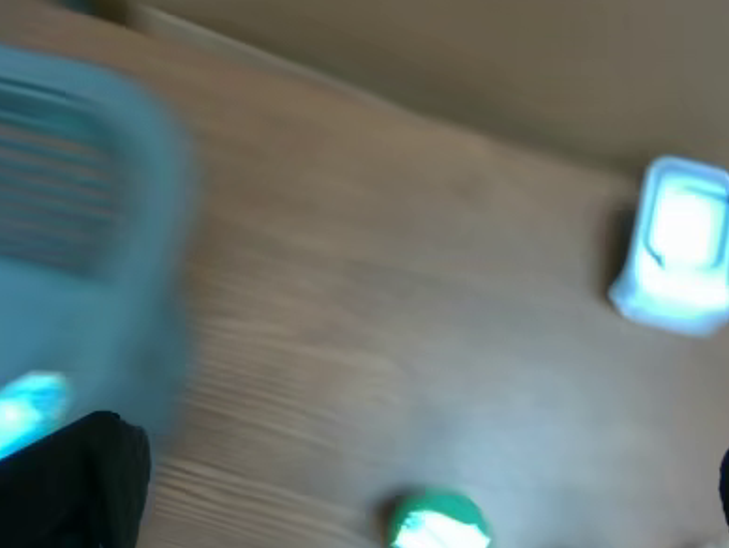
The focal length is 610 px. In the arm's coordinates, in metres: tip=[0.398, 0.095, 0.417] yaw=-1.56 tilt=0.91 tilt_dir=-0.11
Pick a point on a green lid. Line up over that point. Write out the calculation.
Green lid: pixel (439, 533)
Going straight down, the gripper lands at: (340, 506)
Offset right in the picture ≈ 0.064 m
Offset up in the picture ≈ -0.017 m
Picture right, in the arm's axes = (cos(yaw), sin(yaw)) = (cos(-1.56), sin(-1.56)) = (0.011, -1.000)
Picture up, in the arm's axes = (-sin(yaw), cos(yaw)) = (1.000, 0.011)
Move = offset right × picture right + offset up × picture up = 0.064 × (0.011, -1.000) + (-0.017) × (1.000, 0.011) = (-0.016, -0.064) m
Target = tip + move = (0.398, 0.095) + (-0.016, -0.064) = (0.382, 0.031) m
Distance to move = √((-0.016)² + (-0.064)²) = 0.066 m
Lined up before the move (within 0.02 m)? 0.066 ≥ 0.02, so no
